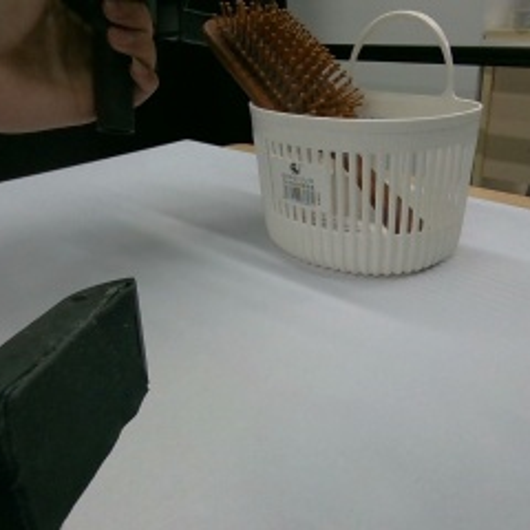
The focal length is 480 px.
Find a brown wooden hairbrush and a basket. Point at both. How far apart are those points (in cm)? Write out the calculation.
Brown wooden hairbrush: at (285, 71), depth ≈ 34.3 cm
Basket: at (363, 177), depth ≈ 28.1 cm
Difference in the image plane ≈ 10.1 cm
Depth difference = 34.3 - 28.1 = 6.2 cm
Straight-line distance = √(difference in the image plane² + depth difference²) = √(10.1² + 6.2²) = 11.9 cm
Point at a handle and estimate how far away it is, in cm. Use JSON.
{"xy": [449, 56], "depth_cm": 32.4}
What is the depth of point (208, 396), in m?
0.218
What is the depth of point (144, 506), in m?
0.167
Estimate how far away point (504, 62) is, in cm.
107.3
